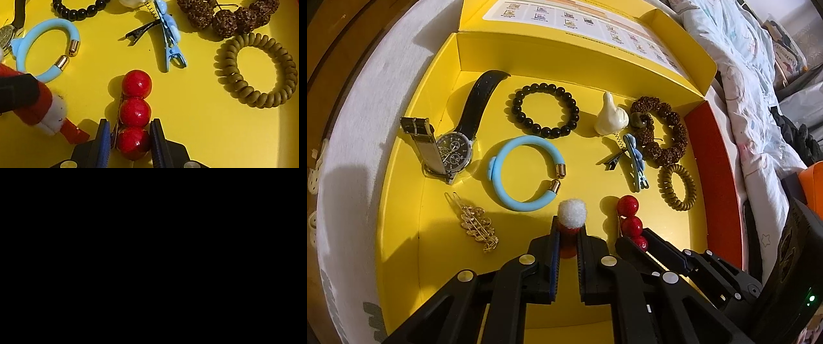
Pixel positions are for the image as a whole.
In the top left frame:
The length of the red bead hairpin at (135, 110) is what, in centimeters? 5.5 centimeters
Need to know the nearer one: the red bead hairpin at (135, 110) or the blue clip at (170, 36). The red bead hairpin
Let's figure out how wide the red bead hairpin at (135, 110) is. I need it in centimeters. 1.9 centimeters
